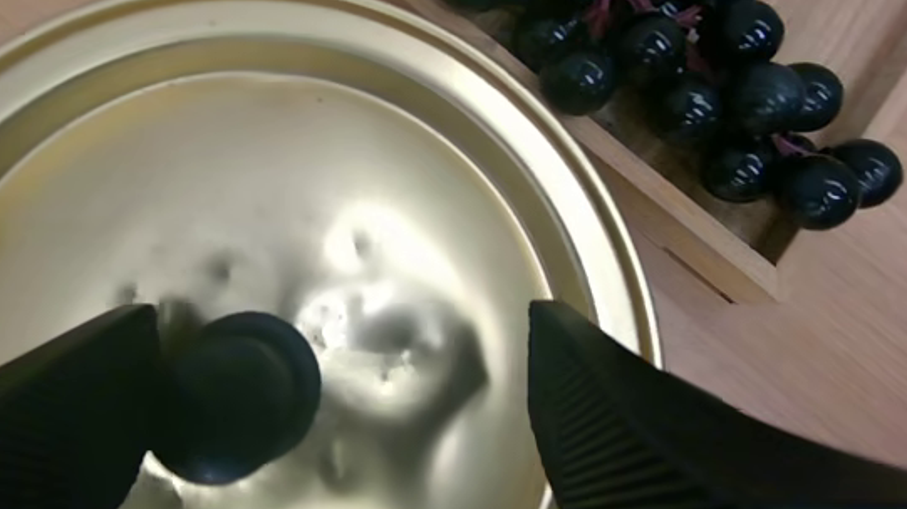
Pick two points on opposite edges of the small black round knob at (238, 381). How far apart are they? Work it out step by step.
Real span ≈ 2.9 cm
Endpoints: (229, 482), (245, 312)
Apparent span = √((245 - 229)² + (482 - 312)²) = 171 px
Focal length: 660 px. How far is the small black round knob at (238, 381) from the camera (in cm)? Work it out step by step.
Depth = focal length × real span / apparent span = 660 × 2.9 / 171 = 11.2 cm
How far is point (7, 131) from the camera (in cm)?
13.2
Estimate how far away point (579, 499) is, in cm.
8.9
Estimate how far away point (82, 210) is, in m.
0.134
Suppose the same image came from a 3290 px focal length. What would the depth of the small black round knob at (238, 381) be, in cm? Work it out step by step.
Depth = focal length × real span / apparent span = 3290 × 2.9 / 171 = 55.8 cm
